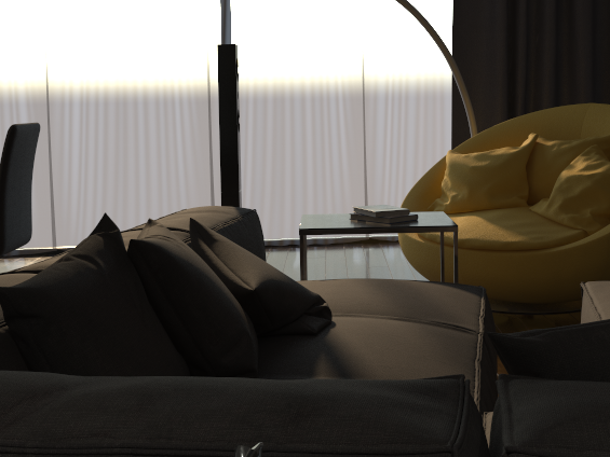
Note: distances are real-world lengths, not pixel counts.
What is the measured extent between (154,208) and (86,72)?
105 centimetres

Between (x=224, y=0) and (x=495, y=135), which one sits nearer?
(x=495, y=135)

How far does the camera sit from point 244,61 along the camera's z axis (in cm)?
668

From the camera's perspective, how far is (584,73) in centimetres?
645

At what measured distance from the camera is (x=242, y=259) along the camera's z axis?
2.50 metres

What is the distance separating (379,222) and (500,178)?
1.45 meters

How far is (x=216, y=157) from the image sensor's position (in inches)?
266

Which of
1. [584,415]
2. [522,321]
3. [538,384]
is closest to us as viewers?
[584,415]

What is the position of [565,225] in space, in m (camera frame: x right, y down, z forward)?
(1.25, -0.01, 4.51)

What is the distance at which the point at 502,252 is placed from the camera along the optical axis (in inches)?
174

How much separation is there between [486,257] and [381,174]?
243 cm

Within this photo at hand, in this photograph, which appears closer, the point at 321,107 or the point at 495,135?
the point at 495,135

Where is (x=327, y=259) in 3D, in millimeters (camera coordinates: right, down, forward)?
(152, 199, 6292)

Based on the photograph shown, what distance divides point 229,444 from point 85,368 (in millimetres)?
712

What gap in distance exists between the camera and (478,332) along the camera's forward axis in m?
2.67

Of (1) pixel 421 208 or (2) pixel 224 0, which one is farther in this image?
(2) pixel 224 0

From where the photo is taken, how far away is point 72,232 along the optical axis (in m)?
6.74

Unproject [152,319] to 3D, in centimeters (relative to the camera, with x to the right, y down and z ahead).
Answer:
(-30, 18, 191)

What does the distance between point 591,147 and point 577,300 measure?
85cm

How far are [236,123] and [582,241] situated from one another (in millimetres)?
1670

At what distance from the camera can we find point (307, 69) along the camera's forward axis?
22.0 feet

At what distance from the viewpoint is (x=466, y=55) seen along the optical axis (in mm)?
6432

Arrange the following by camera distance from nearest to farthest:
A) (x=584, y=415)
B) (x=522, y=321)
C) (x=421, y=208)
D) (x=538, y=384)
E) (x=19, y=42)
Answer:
(x=584, y=415)
(x=538, y=384)
(x=522, y=321)
(x=421, y=208)
(x=19, y=42)
